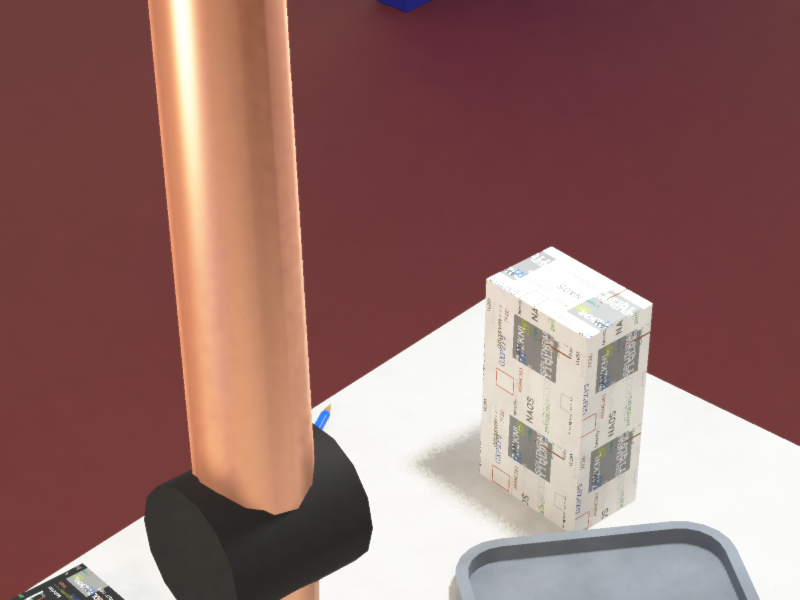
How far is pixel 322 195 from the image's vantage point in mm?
3324

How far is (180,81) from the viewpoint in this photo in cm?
105.2

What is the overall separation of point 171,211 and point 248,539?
0.177 m

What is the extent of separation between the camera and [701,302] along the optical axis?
10.170ft

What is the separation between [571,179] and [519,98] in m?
0.256

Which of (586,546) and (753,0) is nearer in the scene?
(586,546)

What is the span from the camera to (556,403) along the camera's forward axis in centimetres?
147.4

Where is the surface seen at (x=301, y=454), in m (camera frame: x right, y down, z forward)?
(-0.050, 0.079, 1.169)

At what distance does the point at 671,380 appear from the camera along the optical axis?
2948 mm

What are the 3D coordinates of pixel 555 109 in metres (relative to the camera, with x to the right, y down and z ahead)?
(0.240, -0.294, 3.546)

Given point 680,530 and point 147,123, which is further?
point 147,123

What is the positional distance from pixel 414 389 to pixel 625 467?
0.196 m

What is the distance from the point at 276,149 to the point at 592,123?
2.467 m

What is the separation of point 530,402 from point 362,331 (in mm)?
1545

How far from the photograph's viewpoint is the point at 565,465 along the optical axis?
149.2 cm

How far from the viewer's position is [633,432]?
4.951 ft

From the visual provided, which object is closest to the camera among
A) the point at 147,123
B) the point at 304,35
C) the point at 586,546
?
the point at 586,546

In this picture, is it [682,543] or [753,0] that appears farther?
[753,0]

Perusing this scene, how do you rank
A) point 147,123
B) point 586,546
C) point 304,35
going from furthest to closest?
1. point 304,35
2. point 147,123
3. point 586,546

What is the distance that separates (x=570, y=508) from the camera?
1.505m

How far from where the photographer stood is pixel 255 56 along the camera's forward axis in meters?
1.046

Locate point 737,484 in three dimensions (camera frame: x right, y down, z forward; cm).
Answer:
(23.0, 12.6, 156.2)

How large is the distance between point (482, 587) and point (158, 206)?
6.225 ft
